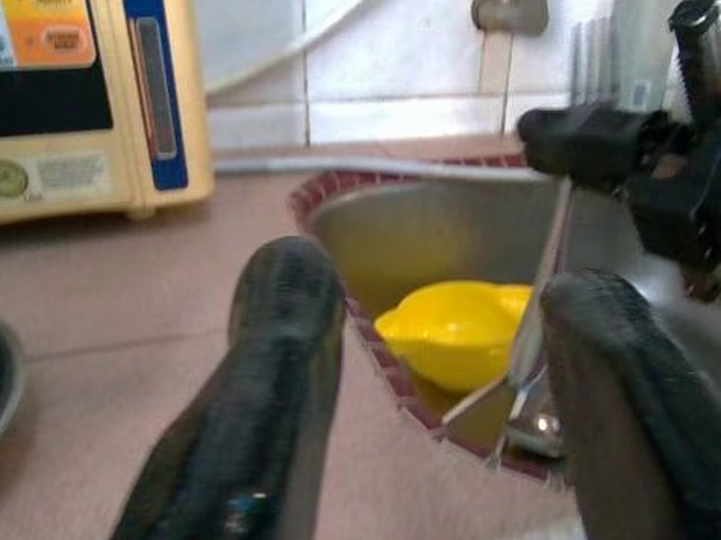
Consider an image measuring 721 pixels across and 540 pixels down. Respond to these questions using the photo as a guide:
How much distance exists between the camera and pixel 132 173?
0.327 m

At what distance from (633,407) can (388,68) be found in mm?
492

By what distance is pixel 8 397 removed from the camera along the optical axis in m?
0.196

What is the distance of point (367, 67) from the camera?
0.515 meters

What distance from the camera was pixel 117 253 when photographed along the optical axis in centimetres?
33.5

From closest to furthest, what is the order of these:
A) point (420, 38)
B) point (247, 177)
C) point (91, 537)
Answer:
point (91, 537)
point (247, 177)
point (420, 38)

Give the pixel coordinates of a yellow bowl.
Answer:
(462,336)

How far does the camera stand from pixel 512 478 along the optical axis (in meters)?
0.195

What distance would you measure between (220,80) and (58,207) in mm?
199

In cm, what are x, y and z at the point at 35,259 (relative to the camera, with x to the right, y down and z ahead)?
(-16.9, -0.5, 32.7)

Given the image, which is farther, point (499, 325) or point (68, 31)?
point (499, 325)

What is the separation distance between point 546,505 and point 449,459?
3.5 cm

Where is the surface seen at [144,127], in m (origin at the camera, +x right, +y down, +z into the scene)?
(-0.111, -0.073, 0.321)

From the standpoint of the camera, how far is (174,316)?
0.283 m

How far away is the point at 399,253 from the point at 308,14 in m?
0.201

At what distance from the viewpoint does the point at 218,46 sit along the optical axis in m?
0.469

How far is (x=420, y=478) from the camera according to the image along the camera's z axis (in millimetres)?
197

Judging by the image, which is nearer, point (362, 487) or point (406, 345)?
point (362, 487)
